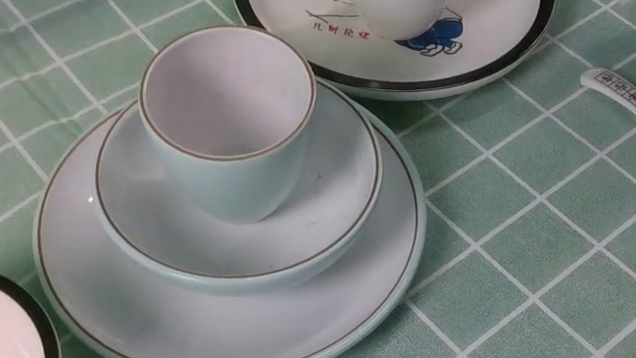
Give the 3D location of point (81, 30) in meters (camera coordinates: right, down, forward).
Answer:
(-0.135, -0.085, 0.530)

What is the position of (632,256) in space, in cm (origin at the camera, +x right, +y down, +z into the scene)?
(15.6, 3.8, 42.7)

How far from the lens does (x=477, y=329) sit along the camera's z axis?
40.2cm

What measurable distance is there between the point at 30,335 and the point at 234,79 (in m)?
0.139

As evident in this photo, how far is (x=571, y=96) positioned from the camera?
498mm

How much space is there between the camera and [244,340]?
1.280 ft

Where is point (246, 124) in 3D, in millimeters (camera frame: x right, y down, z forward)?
(-33, -25, 414)

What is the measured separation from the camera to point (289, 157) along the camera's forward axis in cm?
37.5

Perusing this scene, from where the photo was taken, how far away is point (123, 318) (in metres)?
0.394

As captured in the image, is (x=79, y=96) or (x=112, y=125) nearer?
(x=112, y=125)

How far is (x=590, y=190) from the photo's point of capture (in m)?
0.454

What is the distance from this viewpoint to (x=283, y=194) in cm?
41.0

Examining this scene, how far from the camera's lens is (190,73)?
394mm

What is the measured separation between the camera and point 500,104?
0.495 m

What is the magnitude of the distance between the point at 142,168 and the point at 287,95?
0.079 meters

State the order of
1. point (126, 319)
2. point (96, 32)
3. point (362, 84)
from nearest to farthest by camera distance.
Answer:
point (126, 319) < point (362, 84) < point (96, 32)

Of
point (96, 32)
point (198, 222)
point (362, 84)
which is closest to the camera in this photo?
point (198, 222)

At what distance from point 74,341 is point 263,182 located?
111mm

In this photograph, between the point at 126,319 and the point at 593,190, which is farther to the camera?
the point at 593,190

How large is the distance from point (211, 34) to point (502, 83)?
189 mm

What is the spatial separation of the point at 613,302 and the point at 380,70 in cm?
18.3

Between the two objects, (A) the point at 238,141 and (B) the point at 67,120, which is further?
(B) the point at 67,120
